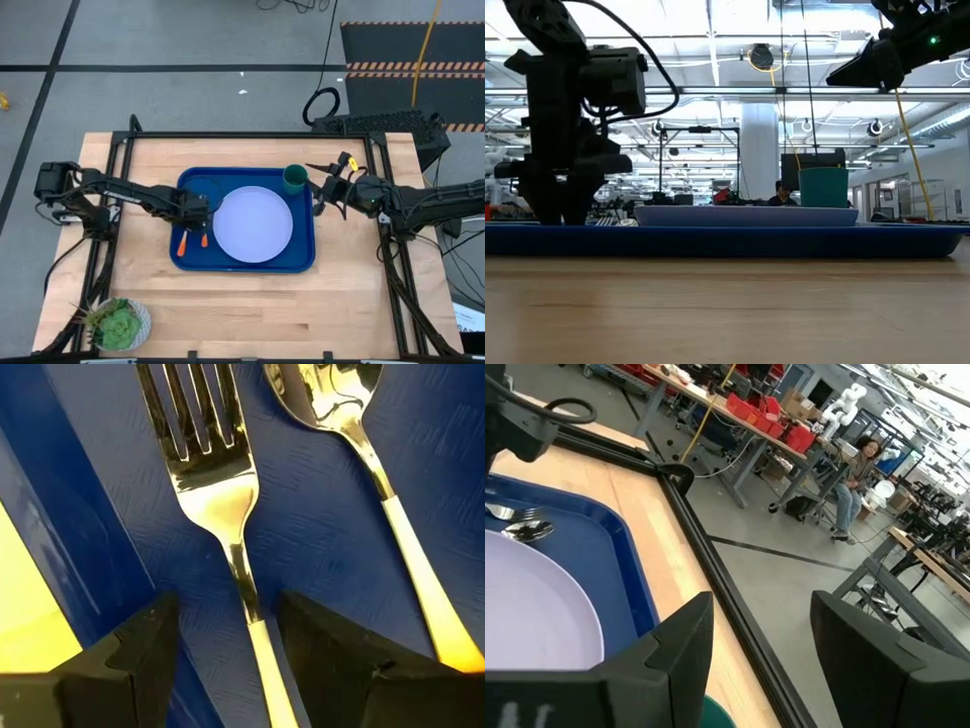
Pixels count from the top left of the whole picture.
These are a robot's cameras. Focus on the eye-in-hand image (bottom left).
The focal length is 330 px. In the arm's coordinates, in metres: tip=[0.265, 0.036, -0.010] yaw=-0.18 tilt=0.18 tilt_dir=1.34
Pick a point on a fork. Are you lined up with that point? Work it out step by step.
Fork: at (217, 495)
Spot straight below the gripper: (229, 605)
Offset right in the picture: about -0.005 m
Offset up in the picture: about 0.037 m
Picture right, in the arm's axes = (cos(yaw), sin(yaw)) = (cos(-0.18), sin(-0.18)) = (0.984, -0.179)
Picture up, in the arm's axes = (-sin(yaw), cos(yaw)) = (0.179, 0.984)
Move = offset right * picture right + offset up * picture up = -0.005 * (0.984, -0.179) + 0.037 * (0.179, 0.984) = (0.002, 0.037) m
Goal = tip + move = (0.265, 0.036) + (0.002, 0.037) = (0.267, 0.073) m
Length of the move = sqrt(0.002^2 + 0.037^2) = 0.037 m
Lined up (within 0.02 m)? 0.037 >= 0.02, so no
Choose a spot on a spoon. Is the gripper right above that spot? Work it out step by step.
Spoon: at (359, 446)
Spot straight below the gripper: (229, 605)
Offset right in the picture: about 0.038 m
Offset up in the picture: about 0.052 m
Picture right, in the arm's axes = (cos(yaw), sin(yaw)) = (cos(-0.18), sin(-0.18)) = (0.984, -0.179)
Picture up, in the arm's axes = (-sin(yaw), cos(yaw)) = (0.179, 0.984)
Move = offset right * picture right + offset up * picture up = 0.038 * (0.984, -0.179) + 0.052 * (0.179, 0.984) = (0.047, 0.044) m
Goal = tip + move = (0.265, 0.036) + (0.047, 0.044) = (0.312, 0.080) m
Length of the move = sqrt(0.047^2 + 0.044^2) = 0.064 m
Lined up (within 0.02 m)? 0.064 >= 0.02, so no
